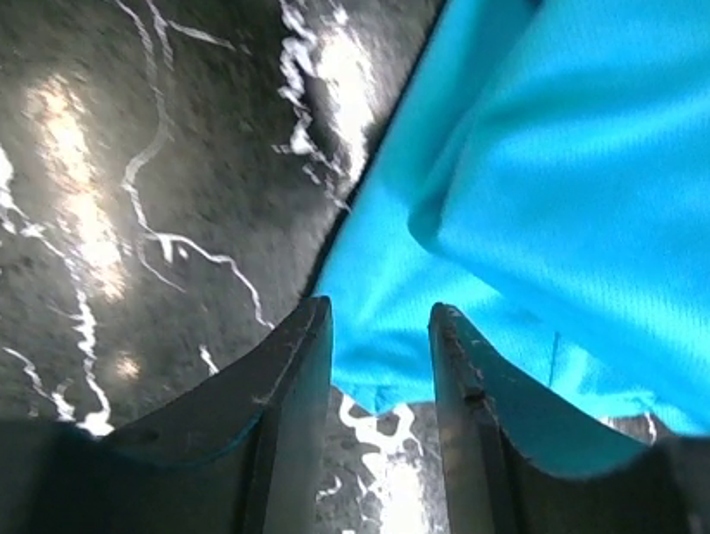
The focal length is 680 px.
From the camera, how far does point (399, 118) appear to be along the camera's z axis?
194mm

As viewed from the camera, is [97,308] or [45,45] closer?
[45,45]

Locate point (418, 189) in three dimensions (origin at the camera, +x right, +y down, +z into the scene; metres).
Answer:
(0.019, -0.022, 0.193)

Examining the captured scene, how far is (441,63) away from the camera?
18.9cm

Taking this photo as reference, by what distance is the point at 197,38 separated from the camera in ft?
0.61

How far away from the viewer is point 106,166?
197mm

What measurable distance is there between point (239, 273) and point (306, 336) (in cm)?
10.2

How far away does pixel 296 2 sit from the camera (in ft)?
0.61

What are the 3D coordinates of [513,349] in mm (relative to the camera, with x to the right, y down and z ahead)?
(55, 28, 230)

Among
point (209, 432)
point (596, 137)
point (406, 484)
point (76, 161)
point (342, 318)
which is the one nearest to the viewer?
point (209, 432)

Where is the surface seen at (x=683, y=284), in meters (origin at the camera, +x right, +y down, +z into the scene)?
(0.087, 0.005, 0.175)

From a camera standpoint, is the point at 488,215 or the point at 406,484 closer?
the point at 488,215

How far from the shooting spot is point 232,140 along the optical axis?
0.20m

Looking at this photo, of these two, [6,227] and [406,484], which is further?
[406,484]

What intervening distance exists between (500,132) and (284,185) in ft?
0.24

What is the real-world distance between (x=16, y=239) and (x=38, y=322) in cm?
2.7

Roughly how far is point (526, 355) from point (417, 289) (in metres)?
0.05

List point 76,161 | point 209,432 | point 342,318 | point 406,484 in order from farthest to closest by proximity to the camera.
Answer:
1. point 406,484
2. point 342,318
3. point 76,161
4. point 209,432

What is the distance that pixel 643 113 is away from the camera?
16.3 cm

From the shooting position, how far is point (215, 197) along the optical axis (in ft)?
0.67

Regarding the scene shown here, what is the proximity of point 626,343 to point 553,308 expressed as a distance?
0.079 feet

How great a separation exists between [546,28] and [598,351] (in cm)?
8.9

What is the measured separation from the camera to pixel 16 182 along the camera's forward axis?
0.20 metres
